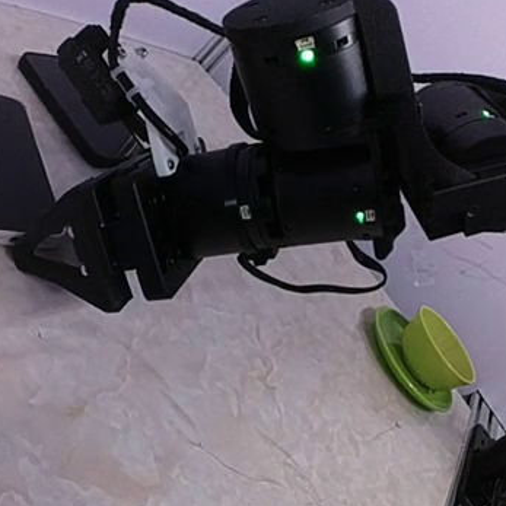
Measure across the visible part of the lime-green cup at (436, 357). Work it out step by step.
Real span ≈ 9.4 cm
Endpoints: (412, 320), (456, 387)
Span in the image = √((456 - 412)² + (387 - 320)²) = 80 px
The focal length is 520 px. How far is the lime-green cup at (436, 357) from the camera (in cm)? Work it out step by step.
Depth = focal length · real span / span in the image = 520 · 9.4 / 80 = 61.1 cm
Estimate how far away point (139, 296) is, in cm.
34.3
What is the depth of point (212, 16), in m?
0.759
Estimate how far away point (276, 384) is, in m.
0.398
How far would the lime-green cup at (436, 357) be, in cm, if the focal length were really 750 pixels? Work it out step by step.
Depth = focal length · real span / span in the image = 750 · 9.4 / 80 = 88.1 cm
